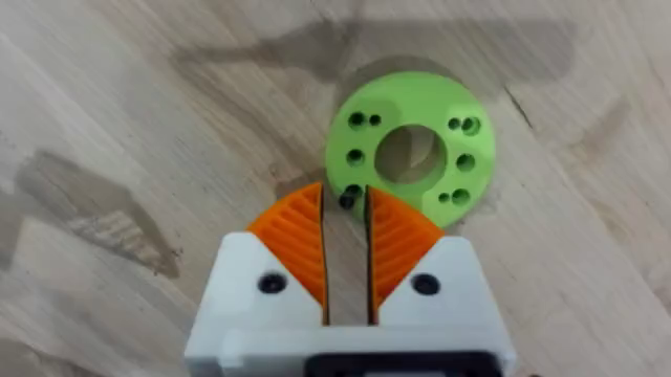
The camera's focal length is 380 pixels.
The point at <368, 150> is 2 cm above the table.
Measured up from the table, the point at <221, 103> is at 0 cm.
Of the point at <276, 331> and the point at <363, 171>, the point at <276, 331> is higher.
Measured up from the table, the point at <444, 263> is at 11 cm.
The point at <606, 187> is 0 cm above the table.
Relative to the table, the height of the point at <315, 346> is 14 cm.
